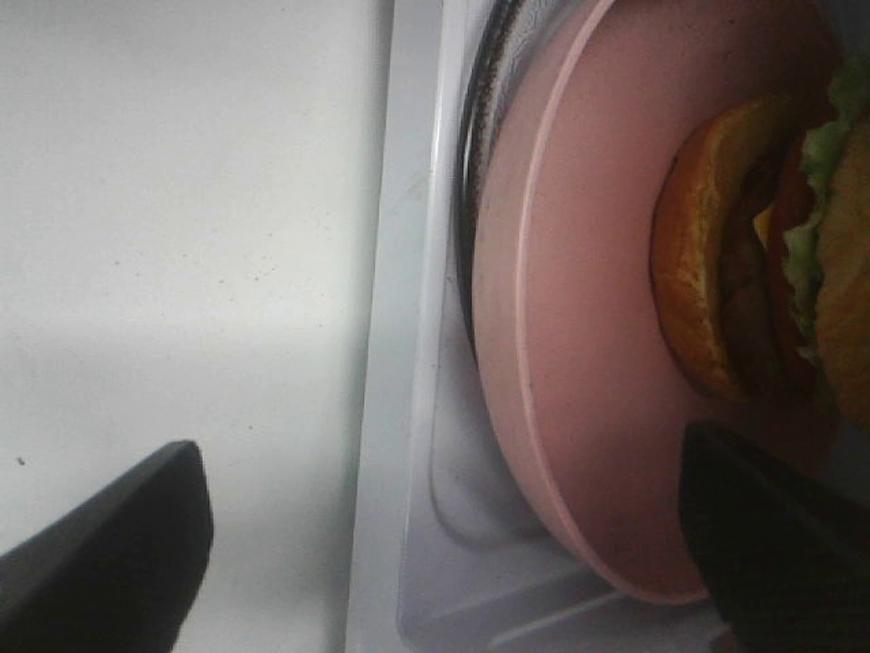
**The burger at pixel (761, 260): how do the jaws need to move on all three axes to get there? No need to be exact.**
4 inches right, 1 inch up, 3 inches forward

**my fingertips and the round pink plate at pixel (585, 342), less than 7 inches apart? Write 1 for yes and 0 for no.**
1

